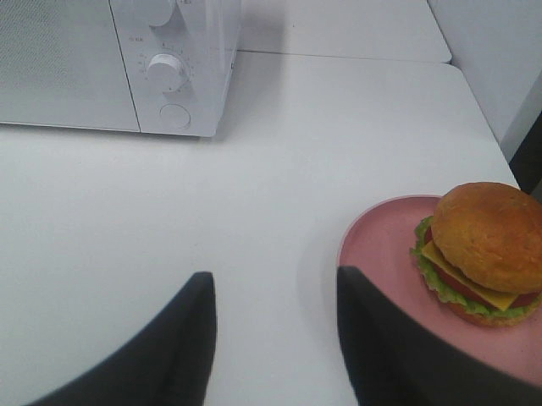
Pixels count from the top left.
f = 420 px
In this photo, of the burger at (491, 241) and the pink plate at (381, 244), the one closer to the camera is the burger.
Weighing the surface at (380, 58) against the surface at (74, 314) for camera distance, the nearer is the surface at (74, 314).
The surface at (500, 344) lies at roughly 37 centimetres from the camera.
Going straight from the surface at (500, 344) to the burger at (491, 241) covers 10 centimetres.
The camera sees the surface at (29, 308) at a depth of 37 centimetres.
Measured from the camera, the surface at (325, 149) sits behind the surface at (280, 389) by 19 centimetres.
